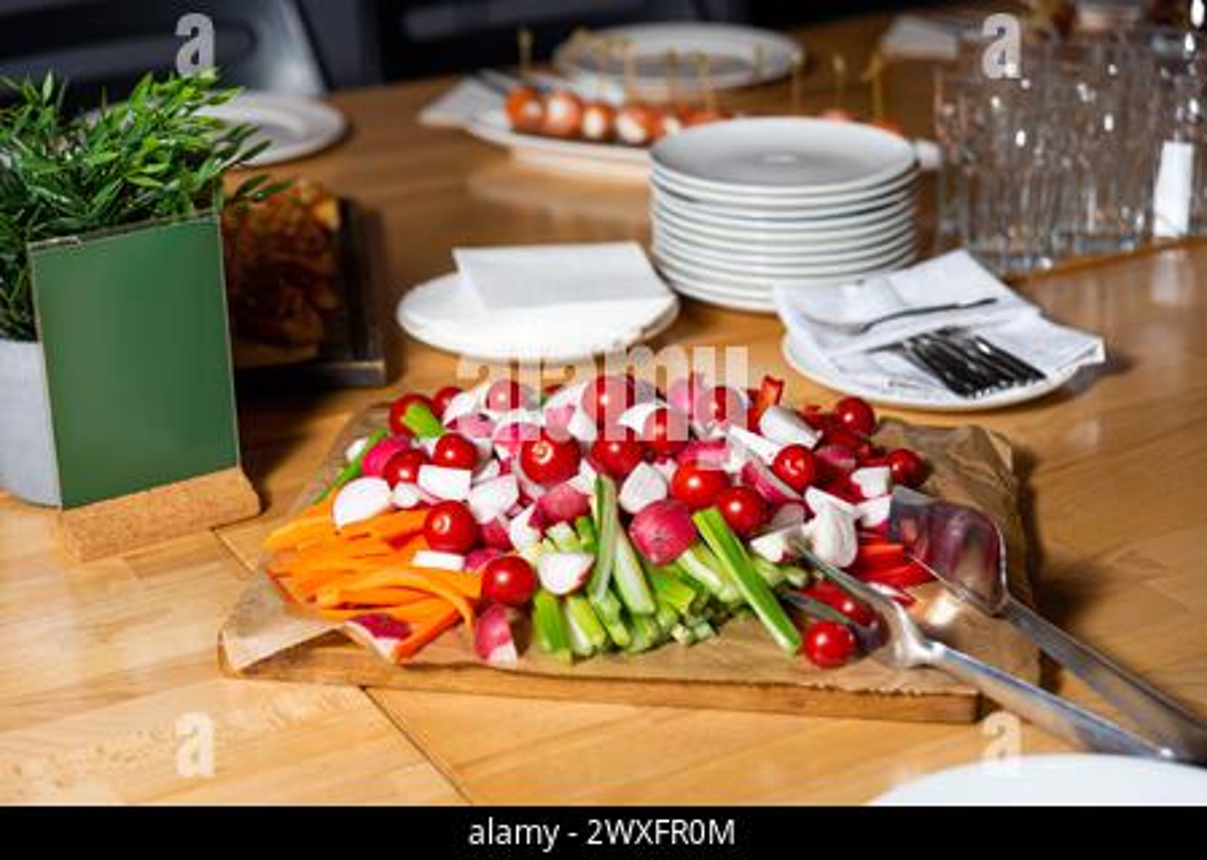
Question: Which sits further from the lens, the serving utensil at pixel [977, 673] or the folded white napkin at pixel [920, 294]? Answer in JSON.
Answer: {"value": "folded white napkin"}

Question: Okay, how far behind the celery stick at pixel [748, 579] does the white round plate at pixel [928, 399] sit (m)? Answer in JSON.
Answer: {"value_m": 0.31}

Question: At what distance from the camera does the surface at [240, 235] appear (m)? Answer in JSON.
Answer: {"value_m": 1.91}

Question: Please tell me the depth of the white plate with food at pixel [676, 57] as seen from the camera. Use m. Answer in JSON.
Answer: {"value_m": 2.63}

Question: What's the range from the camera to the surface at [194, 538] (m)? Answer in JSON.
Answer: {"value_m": 1.66}

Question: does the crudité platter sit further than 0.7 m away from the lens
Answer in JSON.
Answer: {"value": true}

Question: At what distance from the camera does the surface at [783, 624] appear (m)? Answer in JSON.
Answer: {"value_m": 1.48}

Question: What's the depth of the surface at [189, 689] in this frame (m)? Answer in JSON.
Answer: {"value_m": 1.50}

